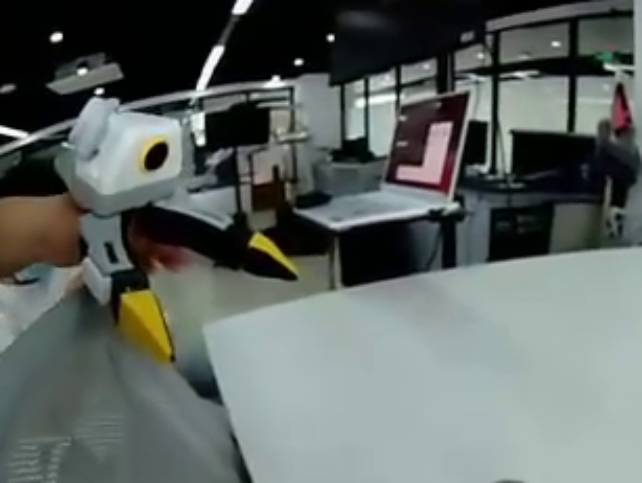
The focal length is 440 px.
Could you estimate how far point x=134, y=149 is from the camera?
approximately 28.3 cm
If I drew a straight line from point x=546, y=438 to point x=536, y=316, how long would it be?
approximately 28.2 cm
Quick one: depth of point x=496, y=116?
approximately 356.3 cm
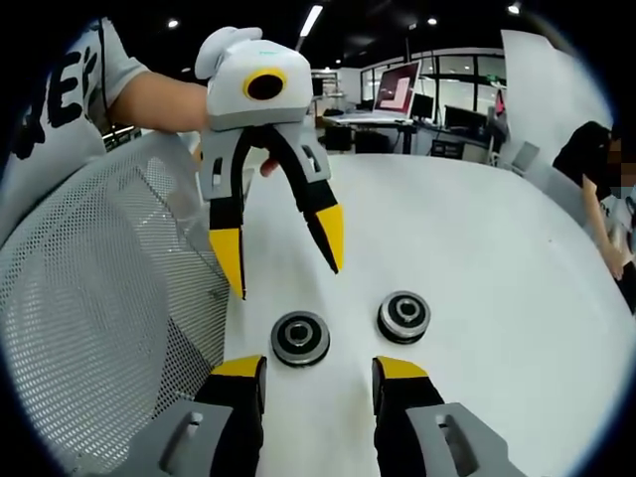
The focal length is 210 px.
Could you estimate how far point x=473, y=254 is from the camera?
approximately 21.8 cm
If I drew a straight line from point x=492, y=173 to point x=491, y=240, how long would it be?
approximately 56.0 cm
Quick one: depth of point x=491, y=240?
approximately 23.9 cm
